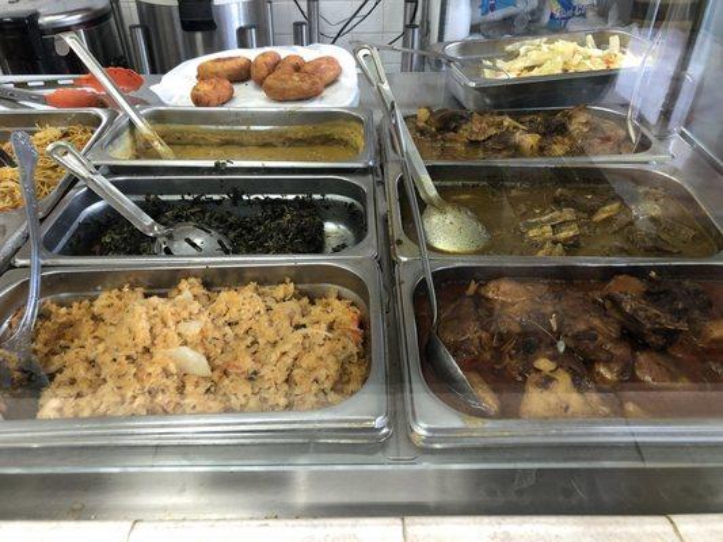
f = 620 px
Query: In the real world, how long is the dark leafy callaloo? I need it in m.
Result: 0.28
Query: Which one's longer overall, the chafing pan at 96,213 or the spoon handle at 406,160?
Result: chafing pan
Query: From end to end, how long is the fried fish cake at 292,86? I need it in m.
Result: 0.07
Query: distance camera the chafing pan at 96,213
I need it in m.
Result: 0.61
